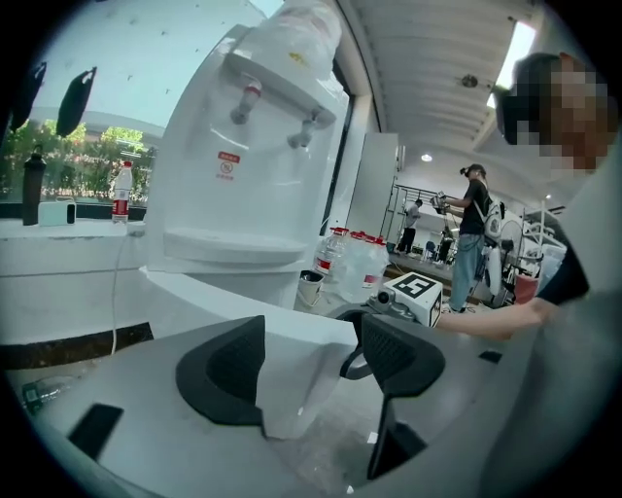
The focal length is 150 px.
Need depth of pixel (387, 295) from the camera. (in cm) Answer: About 20.6 centimeters.
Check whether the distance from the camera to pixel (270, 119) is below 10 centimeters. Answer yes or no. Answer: No.
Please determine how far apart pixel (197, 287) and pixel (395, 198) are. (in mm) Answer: About 2319 millimeters.
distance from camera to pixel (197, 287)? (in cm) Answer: About 12.6 centimeters.
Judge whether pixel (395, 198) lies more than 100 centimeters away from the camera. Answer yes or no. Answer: Yes.
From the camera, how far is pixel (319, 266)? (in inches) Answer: About 44.4 inches.
